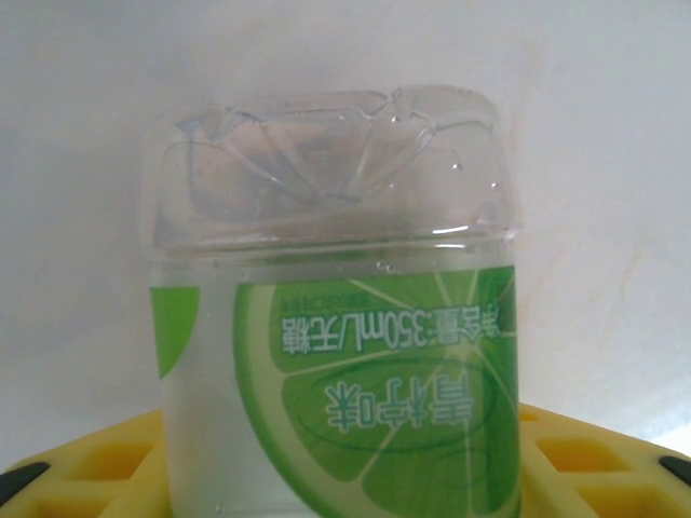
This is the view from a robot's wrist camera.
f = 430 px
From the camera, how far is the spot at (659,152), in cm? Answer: 10.1cm
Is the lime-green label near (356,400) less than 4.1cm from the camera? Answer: no
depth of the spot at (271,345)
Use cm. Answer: 5.7cm
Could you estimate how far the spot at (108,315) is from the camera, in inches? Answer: 4.4in
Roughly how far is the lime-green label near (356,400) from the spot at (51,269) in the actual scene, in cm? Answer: 9.8cm
